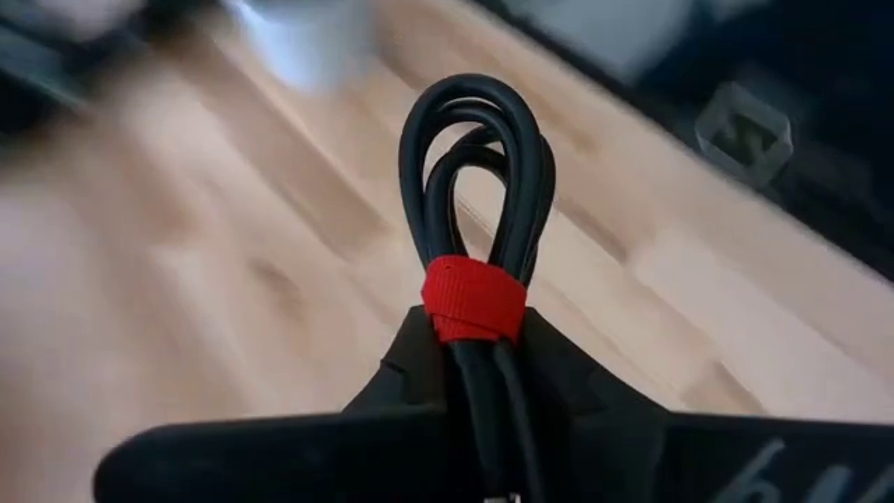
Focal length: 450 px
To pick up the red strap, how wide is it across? 0.021 m
